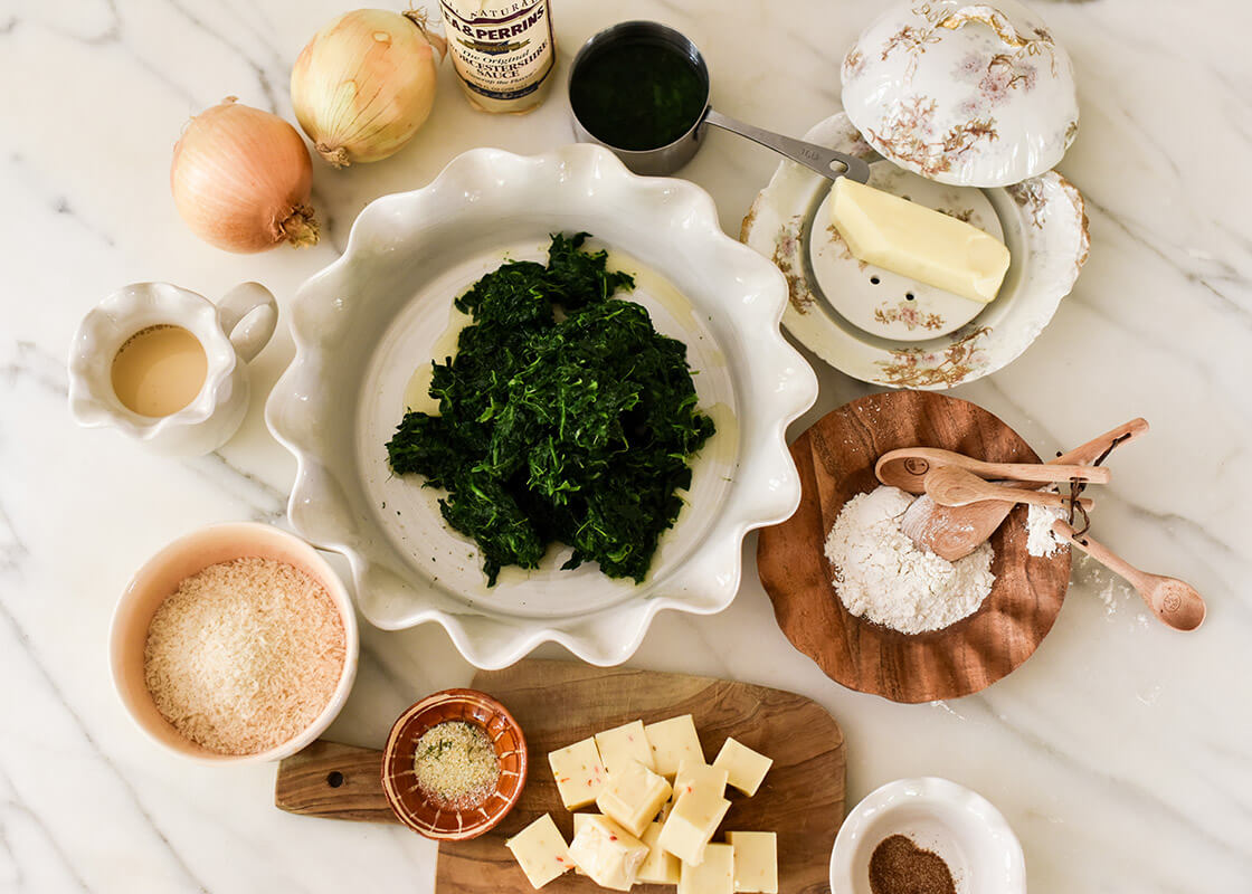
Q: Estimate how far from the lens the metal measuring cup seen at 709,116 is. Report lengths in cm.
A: 72.2 cm
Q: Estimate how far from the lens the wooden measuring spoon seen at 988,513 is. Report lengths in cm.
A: 70.1 cm
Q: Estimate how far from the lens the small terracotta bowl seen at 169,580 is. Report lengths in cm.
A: 71.1 cm
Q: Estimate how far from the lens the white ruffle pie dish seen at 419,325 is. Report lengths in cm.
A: 73.9 cm
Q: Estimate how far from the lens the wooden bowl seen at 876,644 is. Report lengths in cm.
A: 71.8 cm
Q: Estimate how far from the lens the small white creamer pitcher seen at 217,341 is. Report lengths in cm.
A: 69.5 cm
